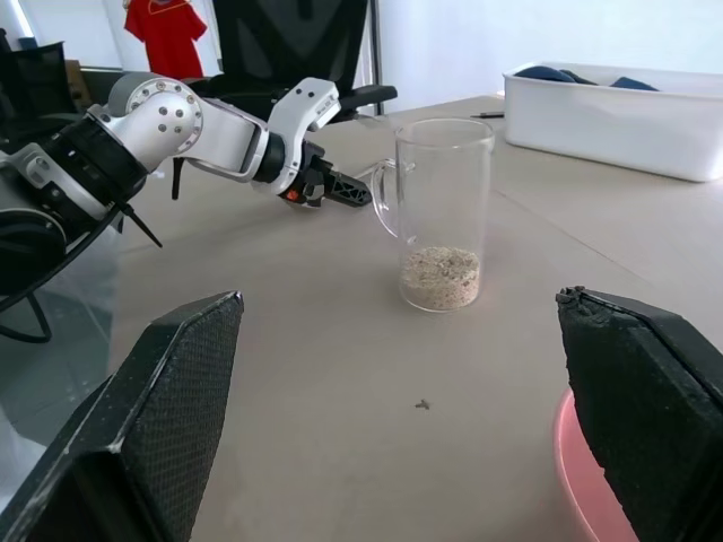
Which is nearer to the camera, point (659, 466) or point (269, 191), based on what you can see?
point (659, 466)

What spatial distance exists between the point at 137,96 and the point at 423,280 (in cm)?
22.6

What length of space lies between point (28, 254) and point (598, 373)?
0.31 metres

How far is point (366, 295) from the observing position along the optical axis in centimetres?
31.9

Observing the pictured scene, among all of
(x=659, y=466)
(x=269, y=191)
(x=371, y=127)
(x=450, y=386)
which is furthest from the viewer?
(x=371, y=127)

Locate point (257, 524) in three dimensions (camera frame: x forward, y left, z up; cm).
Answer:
(19.0, 4.3, -11.0)

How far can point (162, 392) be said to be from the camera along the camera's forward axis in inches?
2.47

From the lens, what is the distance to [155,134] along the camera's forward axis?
30.1cm

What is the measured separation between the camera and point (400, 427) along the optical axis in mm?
224

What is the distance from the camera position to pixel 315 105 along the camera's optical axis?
0.39m

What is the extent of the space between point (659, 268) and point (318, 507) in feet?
0.98

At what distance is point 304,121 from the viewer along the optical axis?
1.248 ft

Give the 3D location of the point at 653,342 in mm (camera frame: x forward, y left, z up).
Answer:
(69, -46, -12)

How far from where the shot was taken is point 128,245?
40.9cm

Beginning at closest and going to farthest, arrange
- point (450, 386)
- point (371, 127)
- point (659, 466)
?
point (659, 466) → point (450, 386) → point (371, 127)

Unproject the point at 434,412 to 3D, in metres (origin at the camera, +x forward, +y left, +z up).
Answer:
(0.229, -0.039, -0.074)

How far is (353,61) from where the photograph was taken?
1.05 meters

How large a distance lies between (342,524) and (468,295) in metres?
0.17

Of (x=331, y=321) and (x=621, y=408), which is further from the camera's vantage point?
(x=331, y=321)

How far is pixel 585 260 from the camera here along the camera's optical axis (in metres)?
0.34

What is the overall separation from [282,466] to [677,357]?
0.616ft

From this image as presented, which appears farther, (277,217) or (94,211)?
(277,217)

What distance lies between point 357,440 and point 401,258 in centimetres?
13.5
